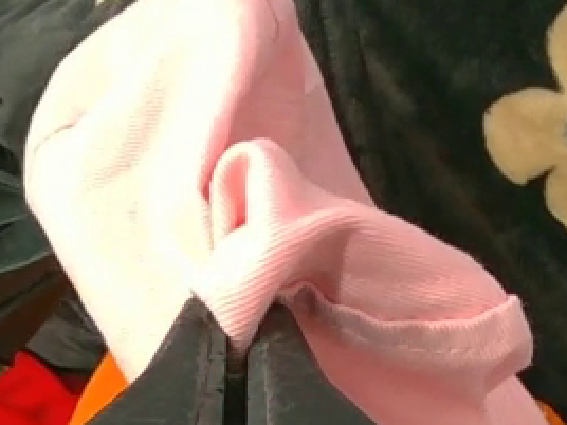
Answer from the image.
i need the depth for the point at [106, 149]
16.7 centimetres
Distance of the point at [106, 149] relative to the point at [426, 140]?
25.2 centimetres
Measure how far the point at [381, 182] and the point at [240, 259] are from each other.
28.8 centimetres
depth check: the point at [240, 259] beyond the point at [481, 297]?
no
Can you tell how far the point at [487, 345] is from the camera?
15.4 centimetres
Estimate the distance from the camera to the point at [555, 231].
41.8 centimetres
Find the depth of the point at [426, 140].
40.0 centimetres
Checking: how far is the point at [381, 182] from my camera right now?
41.3 centimetres
